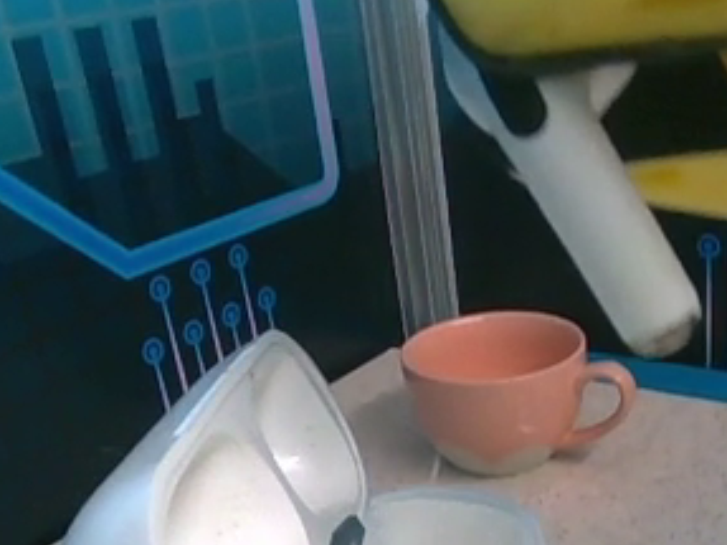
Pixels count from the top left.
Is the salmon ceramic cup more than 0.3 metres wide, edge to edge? No
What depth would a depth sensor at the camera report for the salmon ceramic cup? 0.575 metres
